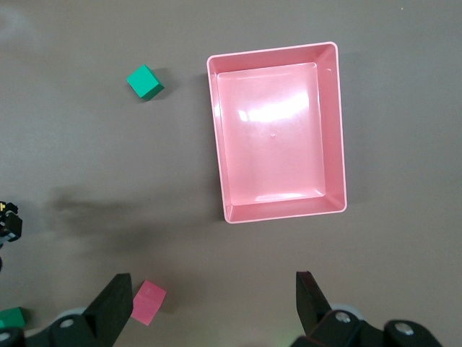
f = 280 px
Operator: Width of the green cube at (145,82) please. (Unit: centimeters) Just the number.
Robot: 5.2
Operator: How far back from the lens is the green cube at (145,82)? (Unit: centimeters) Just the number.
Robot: 57.0
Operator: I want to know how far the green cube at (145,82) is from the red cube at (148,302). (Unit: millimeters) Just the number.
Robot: 482
